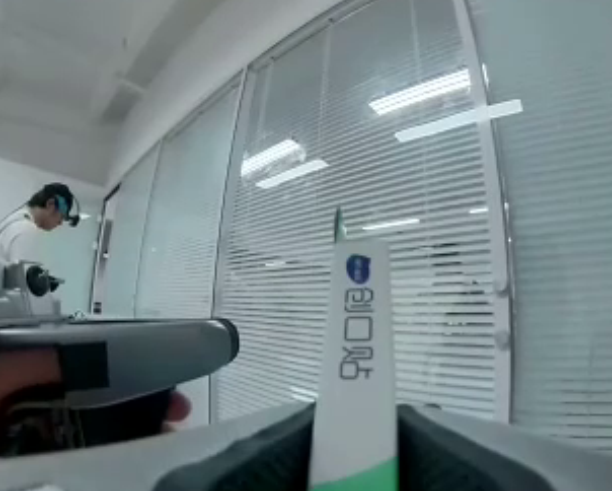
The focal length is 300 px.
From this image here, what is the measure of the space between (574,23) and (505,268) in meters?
0.68

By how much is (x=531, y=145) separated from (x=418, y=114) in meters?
0.33

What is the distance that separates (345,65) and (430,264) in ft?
2.68

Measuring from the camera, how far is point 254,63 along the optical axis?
1.50 metres

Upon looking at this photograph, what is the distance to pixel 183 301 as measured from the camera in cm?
150.4

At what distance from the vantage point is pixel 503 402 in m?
0.49

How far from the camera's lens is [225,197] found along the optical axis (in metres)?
1.39

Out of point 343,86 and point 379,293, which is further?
point 343,86

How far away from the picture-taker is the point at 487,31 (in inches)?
26.37

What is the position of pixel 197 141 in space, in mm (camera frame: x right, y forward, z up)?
(-665, 1788, 630)

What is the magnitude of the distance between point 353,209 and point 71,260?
3867 millimetres

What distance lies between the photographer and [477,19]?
2.281ft

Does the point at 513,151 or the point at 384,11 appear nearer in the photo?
the point at 513,151

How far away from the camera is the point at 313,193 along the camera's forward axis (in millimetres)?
1018

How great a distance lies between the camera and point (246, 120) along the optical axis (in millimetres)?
1446

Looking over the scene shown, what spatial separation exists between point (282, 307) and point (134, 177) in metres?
2.43

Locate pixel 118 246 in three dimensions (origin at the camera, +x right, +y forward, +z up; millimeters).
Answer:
(-1742, 2664, -4)

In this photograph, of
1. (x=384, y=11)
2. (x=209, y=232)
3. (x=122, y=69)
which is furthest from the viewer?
(x=122, y=69)

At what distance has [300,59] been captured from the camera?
125.1 centimetres

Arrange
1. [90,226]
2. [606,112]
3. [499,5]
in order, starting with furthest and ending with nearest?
1. [90,226]
2. [499,5]
3. [606,112]

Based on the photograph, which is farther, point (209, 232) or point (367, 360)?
point (209, 232)

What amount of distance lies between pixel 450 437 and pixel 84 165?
457.0cm

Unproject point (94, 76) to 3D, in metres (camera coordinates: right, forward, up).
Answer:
(-2.346, 2.811, 1.823)
